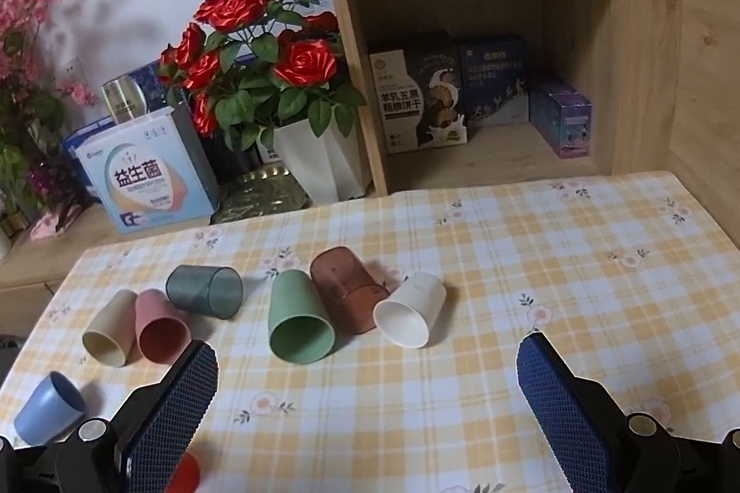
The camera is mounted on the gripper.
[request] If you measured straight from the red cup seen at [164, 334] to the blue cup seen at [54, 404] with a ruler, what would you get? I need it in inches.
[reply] 7.6 in
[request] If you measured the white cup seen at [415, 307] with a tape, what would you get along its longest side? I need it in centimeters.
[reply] 8.3 cm.
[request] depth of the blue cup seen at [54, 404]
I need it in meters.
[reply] Estimated at 0.371 m.
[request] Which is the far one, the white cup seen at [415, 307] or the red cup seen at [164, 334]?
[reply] Looks like the red cup.
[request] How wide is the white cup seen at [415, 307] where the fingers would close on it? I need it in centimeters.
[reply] Close to 5.8 cm.
